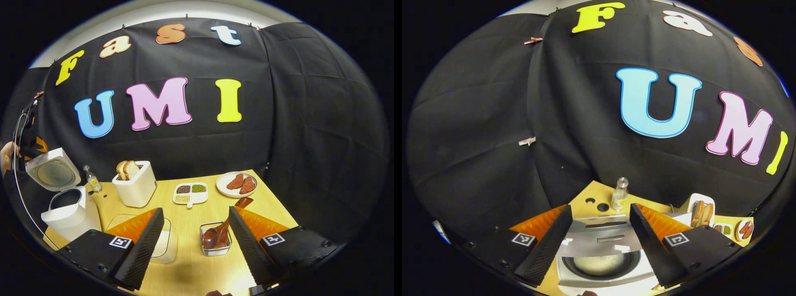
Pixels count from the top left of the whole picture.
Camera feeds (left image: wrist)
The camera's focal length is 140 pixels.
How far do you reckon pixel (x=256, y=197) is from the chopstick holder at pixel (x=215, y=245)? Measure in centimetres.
Best guess: 32.7 centimetres.

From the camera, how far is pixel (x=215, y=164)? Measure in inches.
About 33.6 inches.

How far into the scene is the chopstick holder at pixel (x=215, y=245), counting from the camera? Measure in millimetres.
The camera is 221 millimetres from the chopstick holder at pixel (x=215, y=245).

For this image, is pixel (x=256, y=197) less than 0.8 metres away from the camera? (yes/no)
yes

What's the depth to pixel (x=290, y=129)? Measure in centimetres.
72.0 centimetres from the camera.

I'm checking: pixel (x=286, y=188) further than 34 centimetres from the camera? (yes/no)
yes

